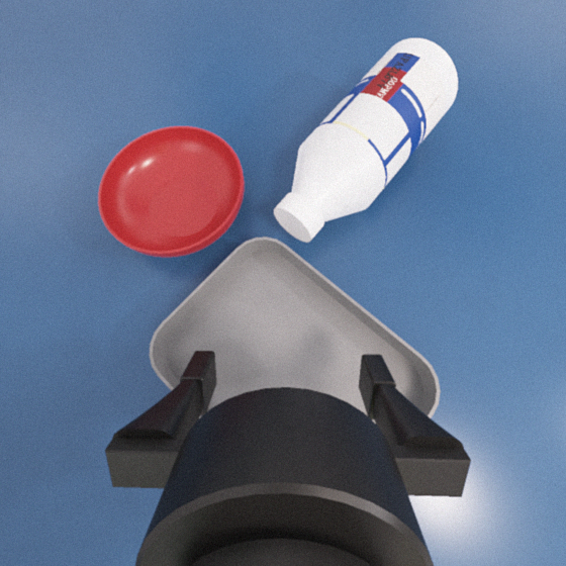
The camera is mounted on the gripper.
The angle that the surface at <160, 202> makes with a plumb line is 90 degrees.
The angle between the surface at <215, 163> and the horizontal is 36 degrees.
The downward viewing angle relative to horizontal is 72 degrees.
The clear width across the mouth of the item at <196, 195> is 9.7 centimetres.
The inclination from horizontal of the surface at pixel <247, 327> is 0 degrees.
